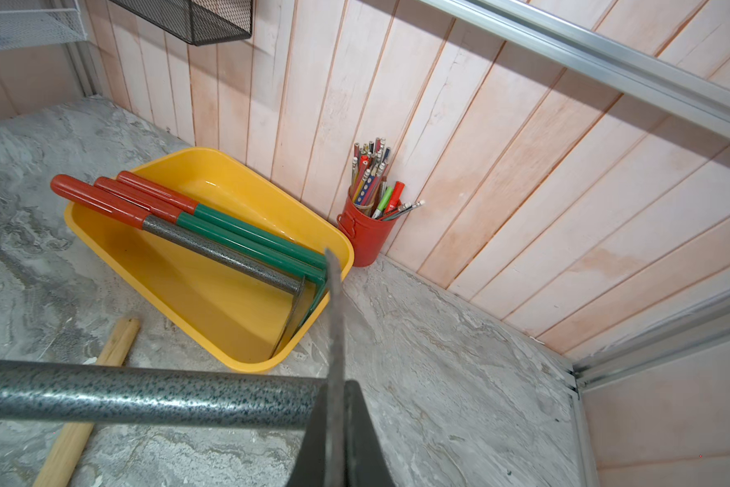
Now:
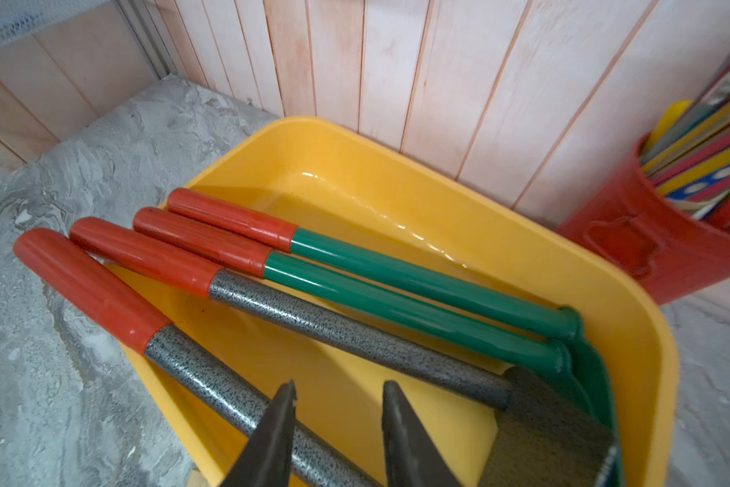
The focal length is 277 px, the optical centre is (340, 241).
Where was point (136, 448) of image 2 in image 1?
[73, 318]
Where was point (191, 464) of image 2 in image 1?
[114, 323]
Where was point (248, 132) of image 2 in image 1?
[166, 150]
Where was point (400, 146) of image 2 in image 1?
[270, 176]
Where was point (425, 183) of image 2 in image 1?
[274, 193]
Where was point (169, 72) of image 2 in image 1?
[95, 93]
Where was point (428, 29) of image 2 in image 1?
[281, 119]
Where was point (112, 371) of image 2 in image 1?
[50, 280]
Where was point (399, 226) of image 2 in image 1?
[263, 218]
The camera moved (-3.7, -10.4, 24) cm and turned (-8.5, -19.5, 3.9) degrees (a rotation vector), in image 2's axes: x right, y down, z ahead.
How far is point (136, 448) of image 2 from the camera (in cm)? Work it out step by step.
In image 1: (73, 318)
Lens distortion: small, but non-square pixels can throw off triangulation
Depth ≈ 21.9 cm
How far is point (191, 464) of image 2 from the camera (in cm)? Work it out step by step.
In image 1: (114, 323)
Lens distortion: small, but non-square pixels can throw off triangulation
Depth ≈ 21.2 cm
